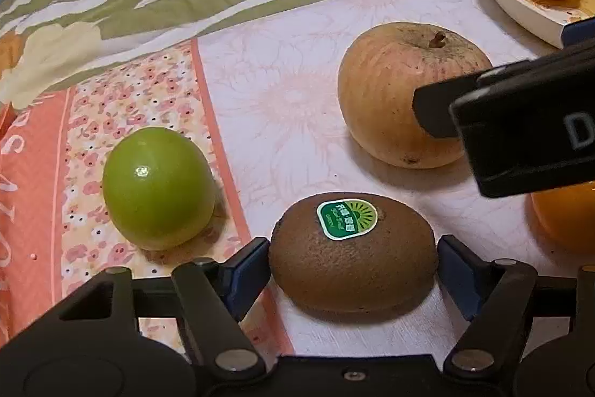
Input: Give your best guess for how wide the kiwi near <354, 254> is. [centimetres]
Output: Roughly 5.9 centimetres
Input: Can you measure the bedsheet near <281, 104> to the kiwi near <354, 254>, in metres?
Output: Roughly 0.128 metres
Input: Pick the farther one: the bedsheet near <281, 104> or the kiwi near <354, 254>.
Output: The bedsheet
